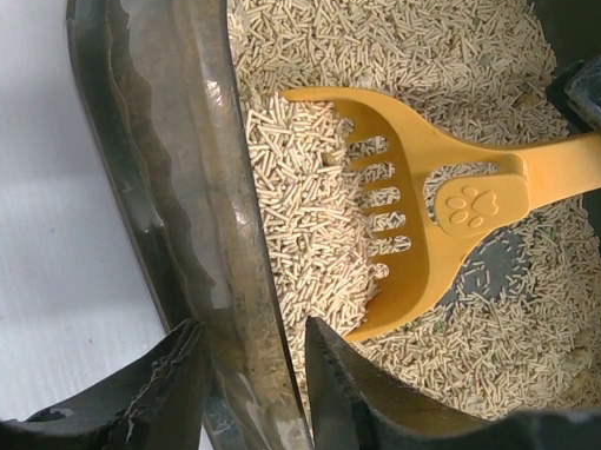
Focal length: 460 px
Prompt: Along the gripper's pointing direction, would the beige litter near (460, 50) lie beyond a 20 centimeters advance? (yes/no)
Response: No

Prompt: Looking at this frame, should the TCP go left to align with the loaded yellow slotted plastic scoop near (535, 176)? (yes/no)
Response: No

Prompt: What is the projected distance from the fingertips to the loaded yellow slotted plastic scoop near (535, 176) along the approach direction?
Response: 3.7 centimeters

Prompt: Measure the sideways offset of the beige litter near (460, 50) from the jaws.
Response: 9.8 centimeters to the right

